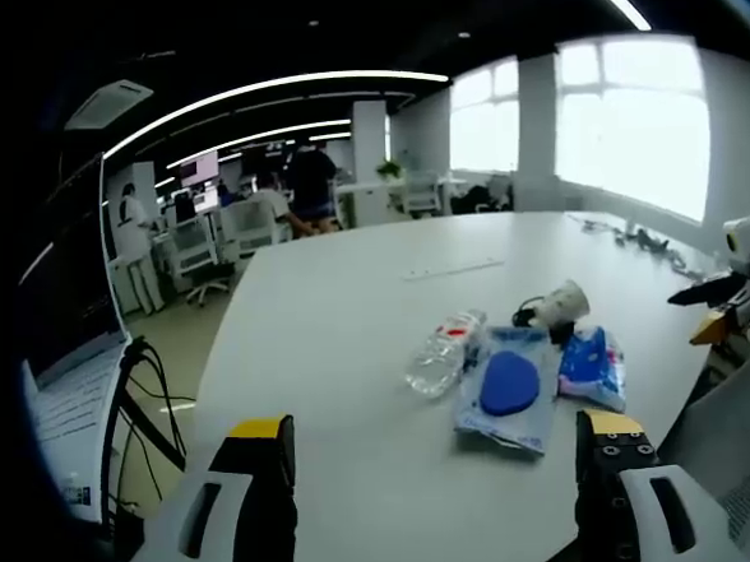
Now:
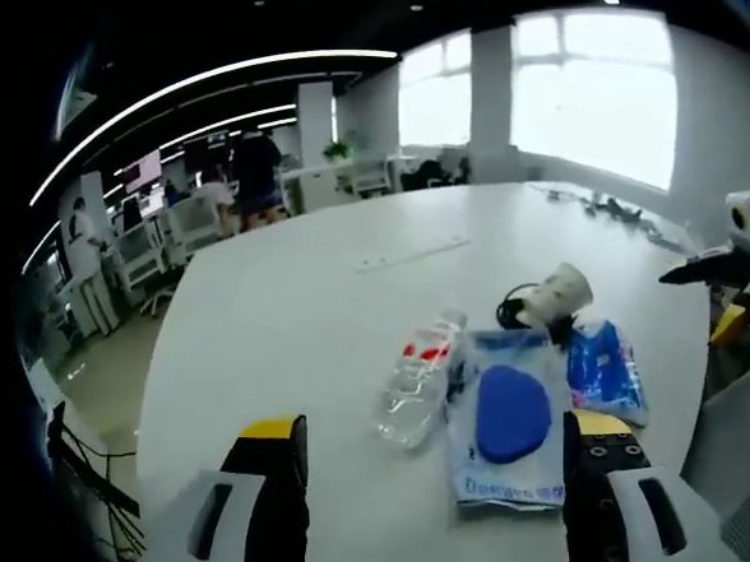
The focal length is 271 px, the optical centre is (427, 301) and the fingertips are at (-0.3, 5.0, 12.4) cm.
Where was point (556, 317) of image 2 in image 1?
[558, 323]
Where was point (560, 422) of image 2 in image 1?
[546, 395]
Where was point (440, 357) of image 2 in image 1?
[461, 336]
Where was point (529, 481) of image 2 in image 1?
[515, 430]
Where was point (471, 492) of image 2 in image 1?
[467, 424]
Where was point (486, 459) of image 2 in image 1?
[485, 411]
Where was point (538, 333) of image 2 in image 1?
[540, 331]
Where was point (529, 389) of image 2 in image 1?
[526, 370]
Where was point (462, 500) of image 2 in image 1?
[460, 428]
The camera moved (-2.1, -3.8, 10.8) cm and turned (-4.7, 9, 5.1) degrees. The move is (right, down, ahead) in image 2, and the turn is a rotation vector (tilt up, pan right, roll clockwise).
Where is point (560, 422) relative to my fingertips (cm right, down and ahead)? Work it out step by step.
Match in image 1: (546, 395)
Lens distortion: too large to triangulate
Depth by eye ~ 22.3 cm
Right of the camera ~ 13.1 cm
Down from the camera ~ 11.8 cm
Offset = (right, down, depth) - fingertips = (13.1, 11.8, 22.3) - (-0.3, 5.0, 12.4) = (13.4, 6.8, 9.9) cm
Would closing now pinch that exact spot? no
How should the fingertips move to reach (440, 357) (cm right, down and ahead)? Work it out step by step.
Match in image 1: (461, 336)
Lens distortion: small
With the camera's turn undone = (461, 336) rotated by (4.7, -9, -5.1) degrees = (420, 312)
Disparity in y = 312 - 357 = -45 px
Pixels from centre = 312 - 301 = 11 px
Depth = (focal length * move down - pixels from centre * move ahead) / disparity = (271 * (-3.8) - 11 * 10.8) / (-45) = (-1029.8 - 118.8) / (-45) = -1148.6 / (-45) = 25.5 cm
Right of the camera = (x - centre x) * depth / focal length = (440 - 427) * 25.5 / 271 = 1.2 cm
Down from the camera = (y - centre y) * depth / focal length = (357 - 301) * 25.5 / 271 = 5.3 cm
Offset = (right, down, depth) - fingertips = (1.2, 5.3, 25.5) - (-0.3, 5.0, 12.4) = (1.5, 0.3, 13.1) cm
Would closing now pinch that exact spot? no
